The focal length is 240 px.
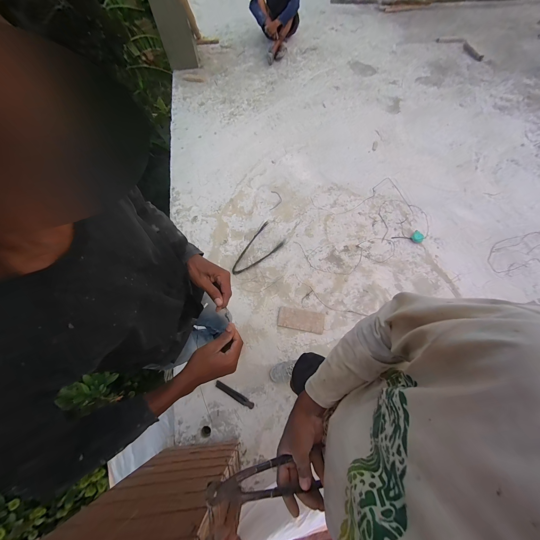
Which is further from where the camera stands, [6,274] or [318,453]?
[318,453]

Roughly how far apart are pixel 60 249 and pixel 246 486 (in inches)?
56.16

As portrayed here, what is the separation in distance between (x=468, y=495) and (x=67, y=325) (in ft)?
1.395

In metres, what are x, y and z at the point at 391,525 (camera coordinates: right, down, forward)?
(0.114, 0.240, 0.221)

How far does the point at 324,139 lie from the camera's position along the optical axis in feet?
6.879

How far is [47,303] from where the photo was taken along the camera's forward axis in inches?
10.54

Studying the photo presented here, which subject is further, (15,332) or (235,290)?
(235,290)

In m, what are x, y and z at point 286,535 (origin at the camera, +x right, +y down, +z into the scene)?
(0.061, 0.955, 0.845)

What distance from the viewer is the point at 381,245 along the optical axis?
1704 millimetres

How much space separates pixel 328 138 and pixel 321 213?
77.7cm

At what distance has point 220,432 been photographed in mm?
1276

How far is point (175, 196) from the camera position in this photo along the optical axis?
1.918 m

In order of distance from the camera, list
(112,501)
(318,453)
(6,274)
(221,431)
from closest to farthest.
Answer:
(6,274), (318,453), (112,501), (221,431)

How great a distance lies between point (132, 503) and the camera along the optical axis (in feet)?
2.224

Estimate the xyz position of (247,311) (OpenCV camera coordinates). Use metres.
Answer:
(-0.147, 0.272, 1.541)

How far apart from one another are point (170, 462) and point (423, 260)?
6.122ft

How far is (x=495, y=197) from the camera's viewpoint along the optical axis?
187.7cm

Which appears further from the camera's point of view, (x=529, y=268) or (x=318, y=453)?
(x=529, y=268)

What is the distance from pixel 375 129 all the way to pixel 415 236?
3.779 ft

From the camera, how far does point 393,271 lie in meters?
1.647

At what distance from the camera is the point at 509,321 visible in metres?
0.179

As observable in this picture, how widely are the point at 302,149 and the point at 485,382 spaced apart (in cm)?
223.8

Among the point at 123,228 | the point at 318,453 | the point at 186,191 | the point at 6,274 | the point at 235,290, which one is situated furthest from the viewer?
the point at 186,191
